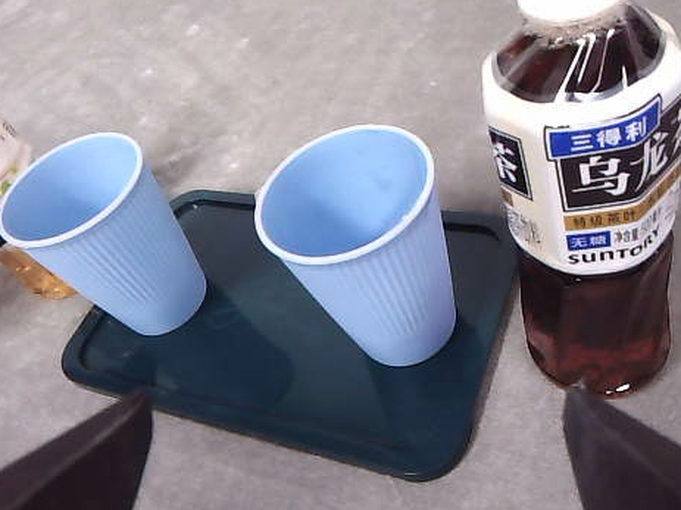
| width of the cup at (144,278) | 7.4 centimeters. |
